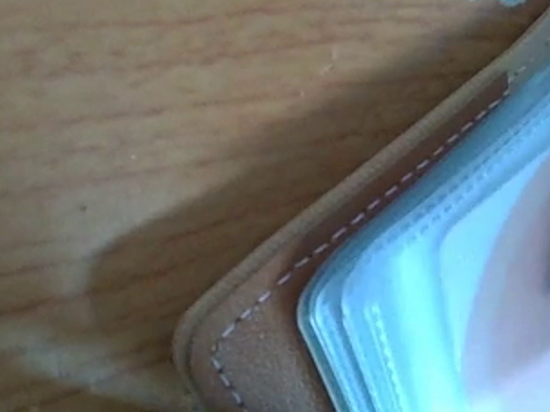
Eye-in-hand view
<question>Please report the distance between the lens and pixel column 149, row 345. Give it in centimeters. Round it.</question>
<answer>8 centimeters from the camera.</answer>
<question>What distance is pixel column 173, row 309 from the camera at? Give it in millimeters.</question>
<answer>Roughly 82 millimeters from the viewpoint.</answer>
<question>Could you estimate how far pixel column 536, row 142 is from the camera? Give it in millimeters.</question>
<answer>Approximately 99 millimeters.</answer>
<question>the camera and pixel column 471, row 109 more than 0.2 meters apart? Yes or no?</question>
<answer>No</answer>
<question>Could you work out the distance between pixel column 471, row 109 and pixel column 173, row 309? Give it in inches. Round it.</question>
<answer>I'd say 2 inches.</answer>
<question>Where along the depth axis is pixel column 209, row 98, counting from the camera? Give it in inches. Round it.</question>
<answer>Estimated at 3 inches.</answer>
